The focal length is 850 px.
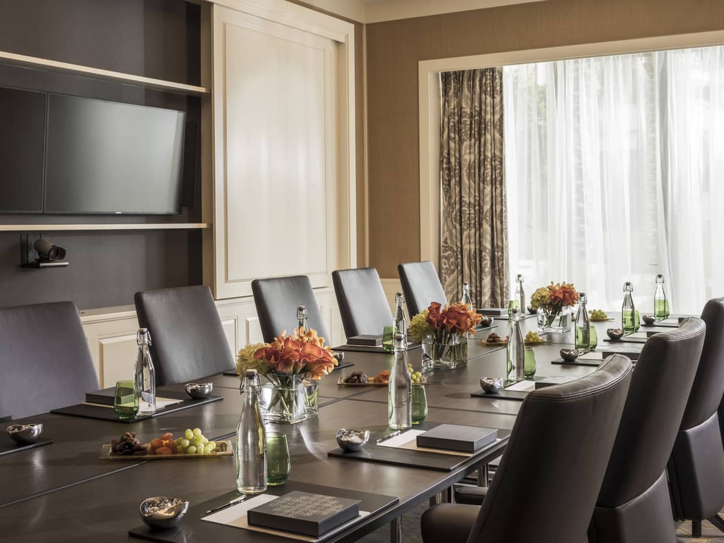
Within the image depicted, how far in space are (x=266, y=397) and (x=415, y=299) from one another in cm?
247

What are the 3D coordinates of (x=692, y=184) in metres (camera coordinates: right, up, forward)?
(2.39, 0.63, 6.22)

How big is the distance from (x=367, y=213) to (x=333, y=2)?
1.67 metres

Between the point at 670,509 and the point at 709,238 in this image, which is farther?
the point at 709,238

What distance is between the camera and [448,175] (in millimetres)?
6677

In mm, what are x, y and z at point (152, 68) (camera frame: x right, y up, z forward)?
(-1278, 1238, 5139)

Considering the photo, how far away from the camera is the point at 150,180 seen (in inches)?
195

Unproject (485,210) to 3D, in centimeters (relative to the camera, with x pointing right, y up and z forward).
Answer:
(95, 47, 655)

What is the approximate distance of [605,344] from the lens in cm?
359

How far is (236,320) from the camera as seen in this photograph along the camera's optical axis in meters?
5.41

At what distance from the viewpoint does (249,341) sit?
550 cm

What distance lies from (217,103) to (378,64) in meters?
2.01

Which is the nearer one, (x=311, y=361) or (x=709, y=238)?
(x=311, y=361)

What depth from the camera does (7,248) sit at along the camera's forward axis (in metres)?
4.25

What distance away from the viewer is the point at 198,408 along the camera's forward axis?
2443 mm

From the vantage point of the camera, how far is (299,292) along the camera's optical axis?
3.93 meters

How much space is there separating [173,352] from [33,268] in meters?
1.61

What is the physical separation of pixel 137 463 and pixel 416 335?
134cm

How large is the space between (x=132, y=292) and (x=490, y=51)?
323 centimetres

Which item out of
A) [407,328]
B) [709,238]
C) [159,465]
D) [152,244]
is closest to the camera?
[159,465]

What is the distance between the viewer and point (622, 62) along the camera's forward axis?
20.8 ft

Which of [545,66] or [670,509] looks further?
[545,66]

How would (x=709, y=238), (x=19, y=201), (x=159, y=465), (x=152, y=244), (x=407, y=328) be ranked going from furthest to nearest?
(x=709, y=238) → (x=152, y=244) → (x=19, y=201) → (x=407, y=328) → (x=159, y=465)
